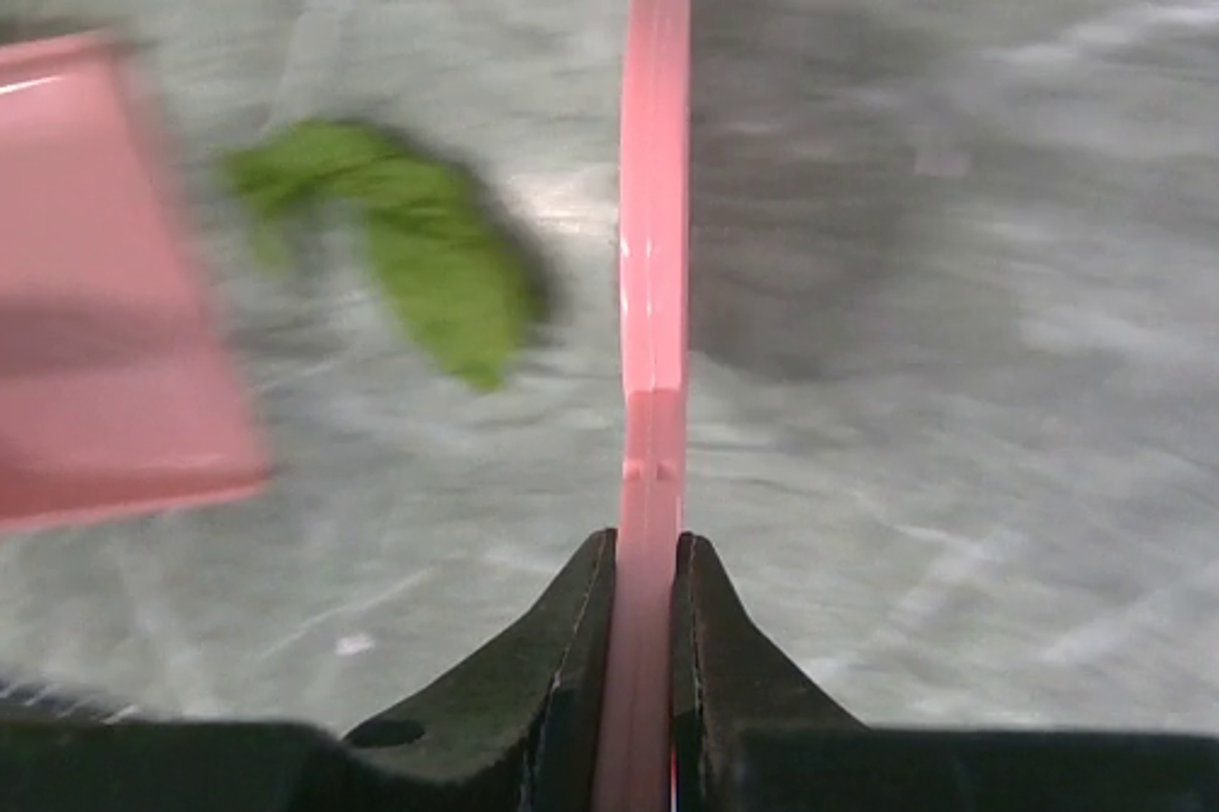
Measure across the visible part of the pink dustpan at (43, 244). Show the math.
Actual size ≈ 16.0 cm
Endpoints: (14, 47), (84, 519)
Size in the image = √((84 − 14)² + (519 − 47)²) = 477 px
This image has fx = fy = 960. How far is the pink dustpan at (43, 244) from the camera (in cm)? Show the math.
Distance from the camera = focal length × actual size / size in the image = 960 × 16.0 / 477 = 32.2 cm
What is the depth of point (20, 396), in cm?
32.5
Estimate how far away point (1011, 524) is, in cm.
27.1
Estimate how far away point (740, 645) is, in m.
0.095
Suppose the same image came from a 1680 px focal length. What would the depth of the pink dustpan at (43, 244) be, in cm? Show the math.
Distance from the camera = focal length × actual size / size in the image = 1680 × 16.0 / 477 = 56.4 cm
